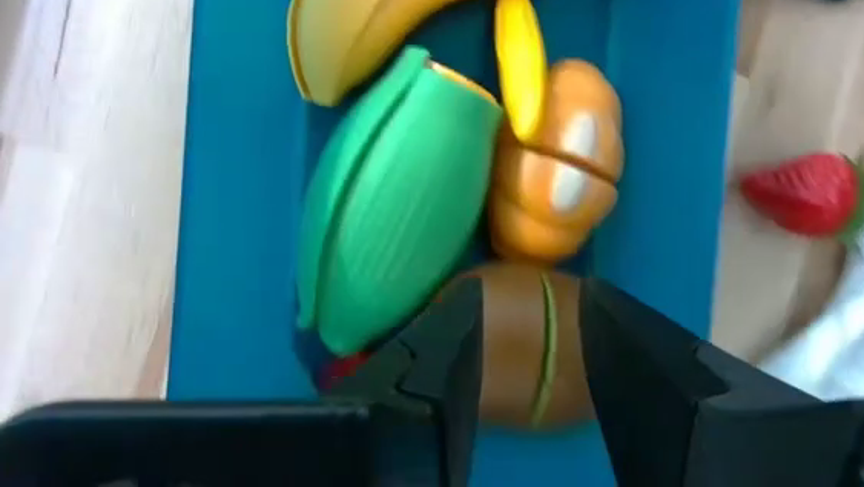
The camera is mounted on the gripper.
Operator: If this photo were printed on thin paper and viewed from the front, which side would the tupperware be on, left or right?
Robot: Right
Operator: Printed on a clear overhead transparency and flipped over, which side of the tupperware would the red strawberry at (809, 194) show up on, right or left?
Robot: Left
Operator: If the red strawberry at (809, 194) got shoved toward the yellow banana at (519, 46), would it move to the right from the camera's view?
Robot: No
